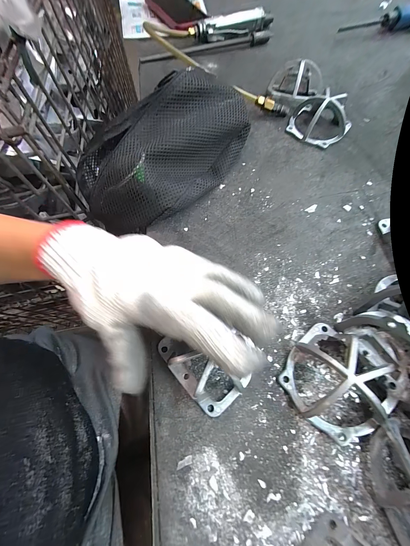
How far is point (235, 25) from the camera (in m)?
0.443
